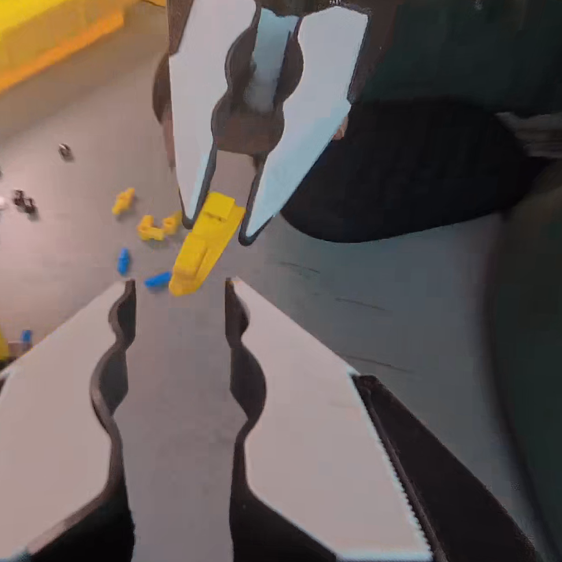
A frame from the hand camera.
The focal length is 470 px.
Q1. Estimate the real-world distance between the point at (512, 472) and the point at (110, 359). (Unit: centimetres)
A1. 22.7

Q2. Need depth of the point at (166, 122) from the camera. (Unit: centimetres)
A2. 28.9

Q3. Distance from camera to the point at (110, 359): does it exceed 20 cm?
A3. No

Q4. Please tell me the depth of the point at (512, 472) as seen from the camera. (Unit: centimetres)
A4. 24.8

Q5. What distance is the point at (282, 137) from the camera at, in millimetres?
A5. 176

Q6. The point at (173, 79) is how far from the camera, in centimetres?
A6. 17.6

